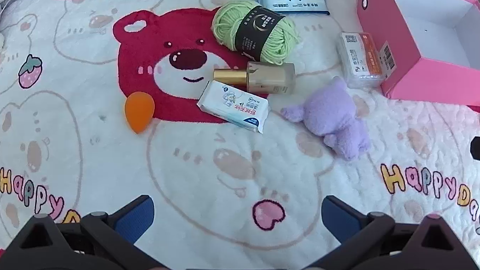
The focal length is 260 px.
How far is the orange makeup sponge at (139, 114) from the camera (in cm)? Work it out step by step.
Actual size: about 5.4 cm
Edge pixels: (139, 91), (139, 133)
Size in pixels = 133 - 91 = 42 px
Depth = focal length * actual size / size in pixels = 260 * 5.4 / 42 = 33.4 cm
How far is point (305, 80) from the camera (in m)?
0.366
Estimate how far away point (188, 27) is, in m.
0.393
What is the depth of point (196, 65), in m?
0.370
